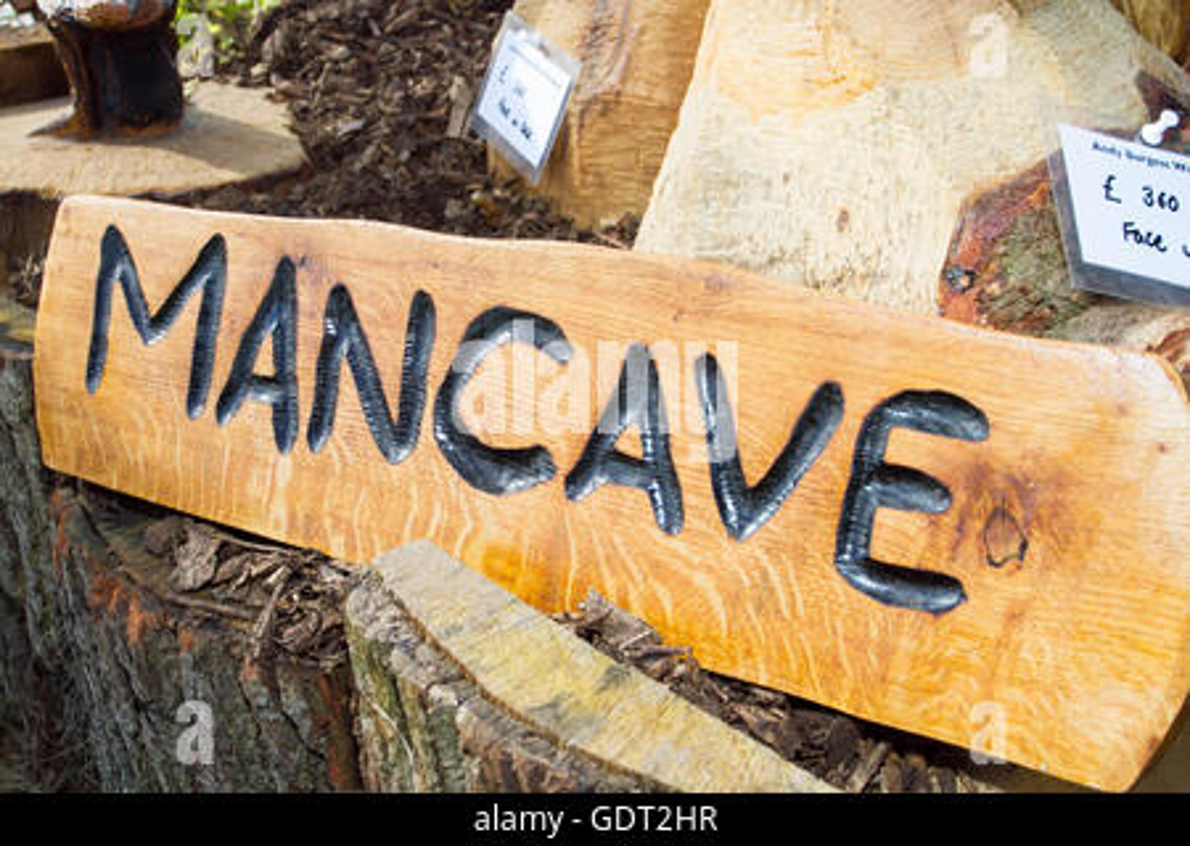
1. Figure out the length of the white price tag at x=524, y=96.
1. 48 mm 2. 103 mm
2
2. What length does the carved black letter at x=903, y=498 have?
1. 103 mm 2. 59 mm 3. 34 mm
1
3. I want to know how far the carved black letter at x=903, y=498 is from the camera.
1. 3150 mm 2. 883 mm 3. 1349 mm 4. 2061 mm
2
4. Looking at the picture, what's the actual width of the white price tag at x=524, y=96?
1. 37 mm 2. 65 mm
2
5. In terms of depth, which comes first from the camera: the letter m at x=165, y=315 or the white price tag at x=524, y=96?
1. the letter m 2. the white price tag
1
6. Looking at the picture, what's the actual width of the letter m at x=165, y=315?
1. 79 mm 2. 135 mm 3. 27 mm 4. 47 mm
1
